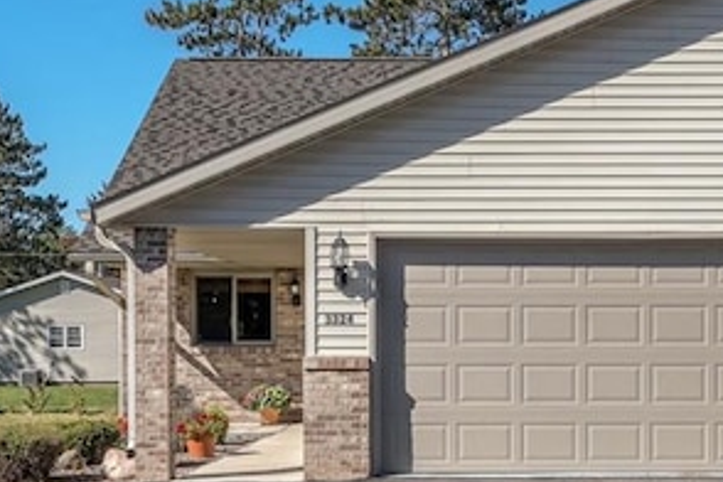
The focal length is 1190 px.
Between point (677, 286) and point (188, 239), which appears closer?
point (677, 286)

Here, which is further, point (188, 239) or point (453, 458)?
point (188, 239)

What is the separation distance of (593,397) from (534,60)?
11.5 feet

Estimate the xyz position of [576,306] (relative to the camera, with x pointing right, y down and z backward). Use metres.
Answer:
(2.20, 0.66, -11.97)

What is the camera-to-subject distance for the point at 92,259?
731 inches

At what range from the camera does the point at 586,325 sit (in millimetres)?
11945

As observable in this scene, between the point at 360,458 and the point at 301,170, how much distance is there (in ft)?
9.80

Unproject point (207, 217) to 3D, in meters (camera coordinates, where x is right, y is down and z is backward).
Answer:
(-1.54, -0.23, -12.31)

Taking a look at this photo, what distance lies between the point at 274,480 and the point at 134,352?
1952 millimetres

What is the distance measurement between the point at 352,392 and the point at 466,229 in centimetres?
201

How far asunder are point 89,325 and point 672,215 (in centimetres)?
3590

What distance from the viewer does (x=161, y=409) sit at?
12.4 meters

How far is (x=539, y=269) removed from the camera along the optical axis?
12.1 m

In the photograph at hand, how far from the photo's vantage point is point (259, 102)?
17.0 m

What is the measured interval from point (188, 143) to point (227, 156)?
3.33 m

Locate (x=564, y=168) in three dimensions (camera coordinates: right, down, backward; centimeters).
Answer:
(208, -75, -1207)

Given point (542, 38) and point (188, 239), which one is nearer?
point (542, 38)

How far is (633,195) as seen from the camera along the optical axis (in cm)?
1195

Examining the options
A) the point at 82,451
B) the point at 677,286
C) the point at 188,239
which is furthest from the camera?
the point at 188,239

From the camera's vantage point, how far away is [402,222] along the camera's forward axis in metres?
12.2

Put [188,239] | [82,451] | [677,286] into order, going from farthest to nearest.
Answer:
[188,239], [82,451], [677,286]

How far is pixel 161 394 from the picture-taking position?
40.5 ft

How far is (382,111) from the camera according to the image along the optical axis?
12126 mm
